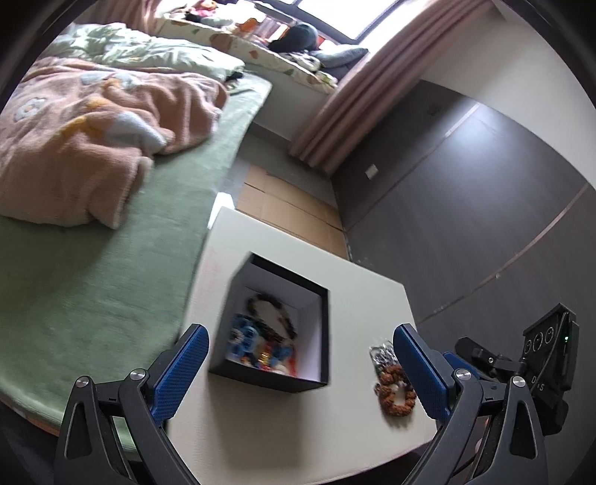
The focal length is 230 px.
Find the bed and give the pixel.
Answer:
(92,284)

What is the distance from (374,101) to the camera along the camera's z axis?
127.2 centimetres

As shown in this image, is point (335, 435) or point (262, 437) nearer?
point (262, 437)

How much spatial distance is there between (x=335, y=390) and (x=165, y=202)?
33.2 cm

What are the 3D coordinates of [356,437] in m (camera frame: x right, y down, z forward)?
(0.073, 0.227, 0.221)

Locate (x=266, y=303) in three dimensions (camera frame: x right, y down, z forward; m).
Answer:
(-0.040, 0.054, 0.269)

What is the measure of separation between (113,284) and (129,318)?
0.039 metres

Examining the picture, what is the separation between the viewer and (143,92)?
23.9 centimetres

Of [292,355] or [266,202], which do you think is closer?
[292,355]

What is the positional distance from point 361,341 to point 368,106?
158.1 cm

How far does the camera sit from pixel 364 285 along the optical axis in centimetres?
42.1

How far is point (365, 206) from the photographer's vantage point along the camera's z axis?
1.324 metres

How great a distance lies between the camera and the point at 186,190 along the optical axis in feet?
0.982

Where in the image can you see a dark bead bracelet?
(271,311)

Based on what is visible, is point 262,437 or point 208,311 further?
point 208,311

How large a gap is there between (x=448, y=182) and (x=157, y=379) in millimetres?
1125

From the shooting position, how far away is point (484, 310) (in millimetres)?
555

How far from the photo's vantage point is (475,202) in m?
0.691

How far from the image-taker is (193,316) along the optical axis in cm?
21.1
